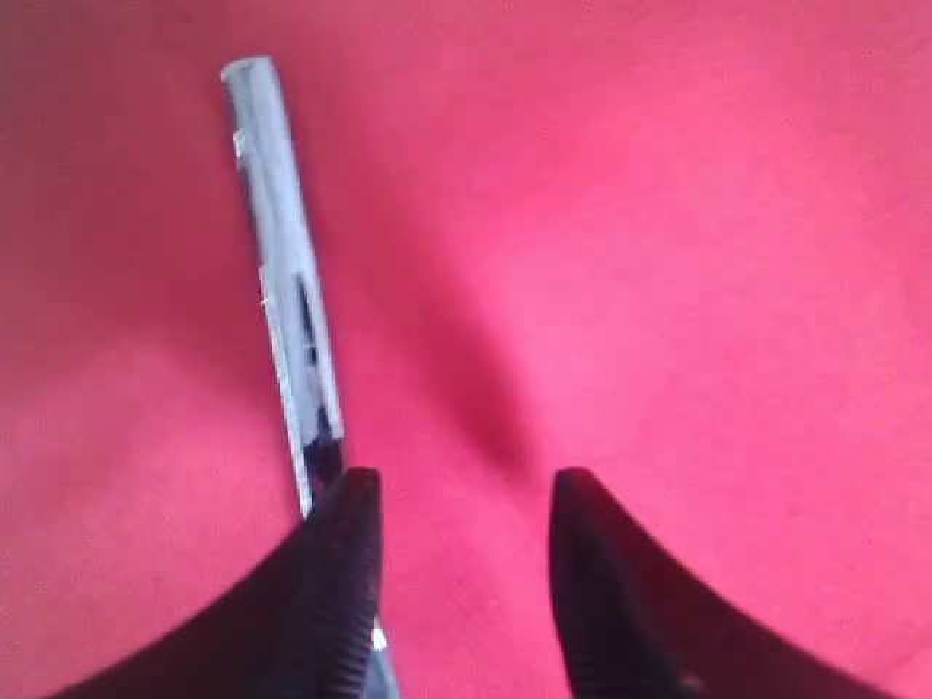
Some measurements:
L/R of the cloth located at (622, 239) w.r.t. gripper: Right
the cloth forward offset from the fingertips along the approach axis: 25 millimetres
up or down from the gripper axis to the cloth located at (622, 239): Up
